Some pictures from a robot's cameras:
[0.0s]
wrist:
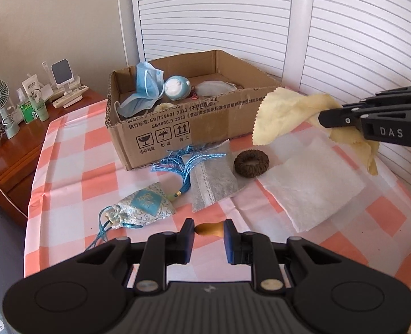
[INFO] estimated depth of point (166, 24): 681 mm
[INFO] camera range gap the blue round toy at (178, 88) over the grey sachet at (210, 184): 110 mm
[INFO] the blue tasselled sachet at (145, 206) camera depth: 213 mm
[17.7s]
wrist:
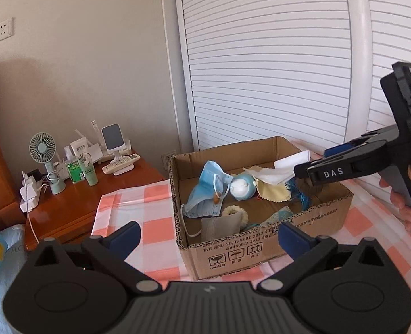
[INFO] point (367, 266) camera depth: 54 mm
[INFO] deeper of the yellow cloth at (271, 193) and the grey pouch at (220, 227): The yellow cloth
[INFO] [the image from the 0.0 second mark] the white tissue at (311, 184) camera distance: 245 mm
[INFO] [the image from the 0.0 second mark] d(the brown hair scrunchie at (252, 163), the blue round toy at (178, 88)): 180 mm
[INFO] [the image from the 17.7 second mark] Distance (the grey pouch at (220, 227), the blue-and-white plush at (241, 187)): 81 mm
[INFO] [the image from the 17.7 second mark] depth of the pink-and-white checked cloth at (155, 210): 395 mm
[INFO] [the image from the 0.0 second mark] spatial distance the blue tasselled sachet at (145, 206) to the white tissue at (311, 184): 201 mm
